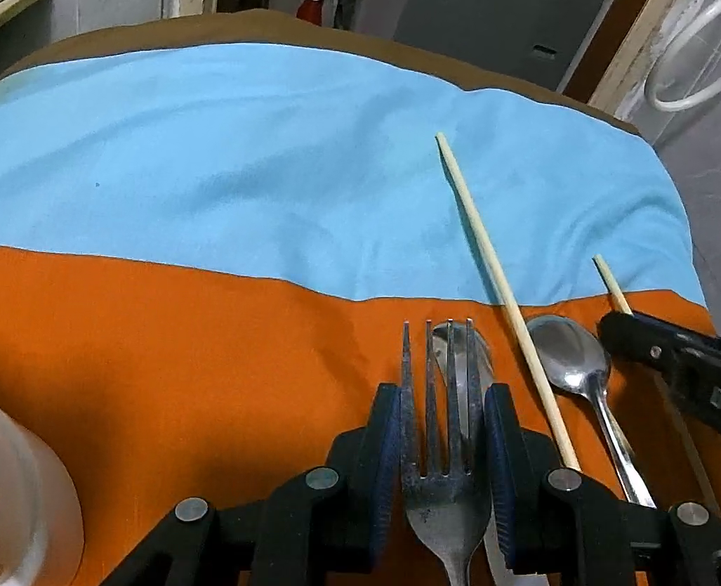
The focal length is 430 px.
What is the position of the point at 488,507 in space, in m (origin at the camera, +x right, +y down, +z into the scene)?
(0.032, 0.058, 0.102)

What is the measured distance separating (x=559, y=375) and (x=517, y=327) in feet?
0.083

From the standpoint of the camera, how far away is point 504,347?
6.30 inches

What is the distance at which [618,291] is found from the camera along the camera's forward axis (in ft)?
0.601

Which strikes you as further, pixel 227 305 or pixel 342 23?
pixel 342 23

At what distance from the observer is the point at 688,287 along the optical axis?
0.701 feet

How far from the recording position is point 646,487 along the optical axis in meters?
0.131

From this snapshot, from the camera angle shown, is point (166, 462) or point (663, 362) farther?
point (663, 362)

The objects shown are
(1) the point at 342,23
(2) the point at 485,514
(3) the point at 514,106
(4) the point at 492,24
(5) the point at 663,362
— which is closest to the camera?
(2) the point at 485,514

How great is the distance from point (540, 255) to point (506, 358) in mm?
62

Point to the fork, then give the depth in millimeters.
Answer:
(446, 491), 106 millimeters

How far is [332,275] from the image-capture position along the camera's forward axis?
164mm

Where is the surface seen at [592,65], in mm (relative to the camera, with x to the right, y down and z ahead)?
(421, -438, 649)

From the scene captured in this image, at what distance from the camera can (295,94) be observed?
198 millimetres

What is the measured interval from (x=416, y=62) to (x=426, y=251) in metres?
0.154

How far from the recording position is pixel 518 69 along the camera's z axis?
941 mm

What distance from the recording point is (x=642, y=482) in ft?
0.405

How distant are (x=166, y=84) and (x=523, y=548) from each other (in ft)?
0.760
